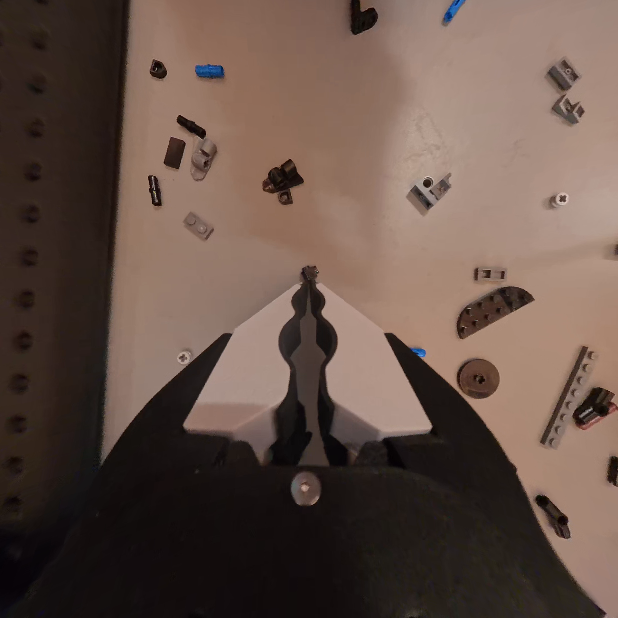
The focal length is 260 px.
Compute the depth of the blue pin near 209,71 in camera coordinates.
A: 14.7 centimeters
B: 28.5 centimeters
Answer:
A
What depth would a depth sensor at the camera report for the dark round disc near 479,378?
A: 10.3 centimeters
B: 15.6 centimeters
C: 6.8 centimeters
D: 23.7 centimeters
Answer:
B
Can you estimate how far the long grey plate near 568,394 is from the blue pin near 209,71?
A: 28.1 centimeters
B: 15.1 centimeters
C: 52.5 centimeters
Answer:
A
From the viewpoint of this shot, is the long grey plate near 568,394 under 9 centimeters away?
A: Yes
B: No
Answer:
B
